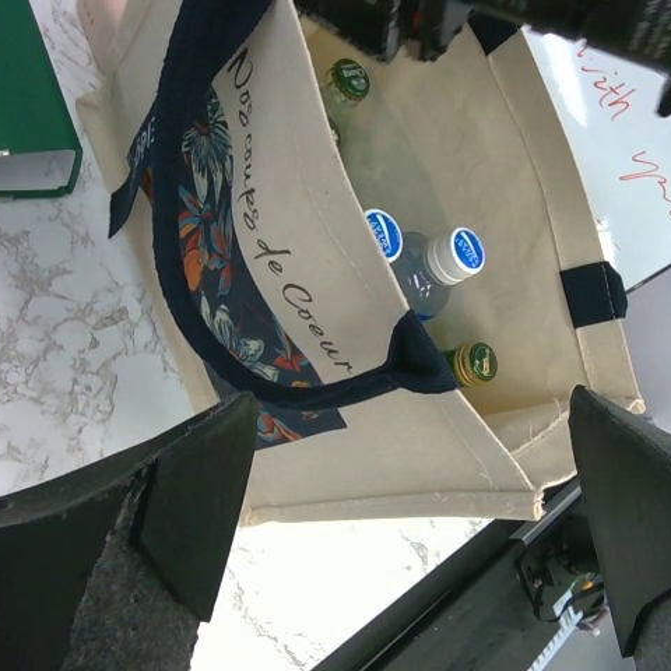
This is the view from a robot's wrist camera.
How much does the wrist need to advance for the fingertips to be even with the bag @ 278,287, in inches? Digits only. 4.4
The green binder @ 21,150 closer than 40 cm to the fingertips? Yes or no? yes
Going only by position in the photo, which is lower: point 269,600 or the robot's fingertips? point 269,600
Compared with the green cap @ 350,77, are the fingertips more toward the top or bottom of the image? bottom
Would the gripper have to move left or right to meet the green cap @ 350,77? left
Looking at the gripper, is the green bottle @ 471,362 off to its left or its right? right
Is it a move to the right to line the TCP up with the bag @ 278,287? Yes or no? no
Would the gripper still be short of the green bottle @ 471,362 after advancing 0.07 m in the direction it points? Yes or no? yes
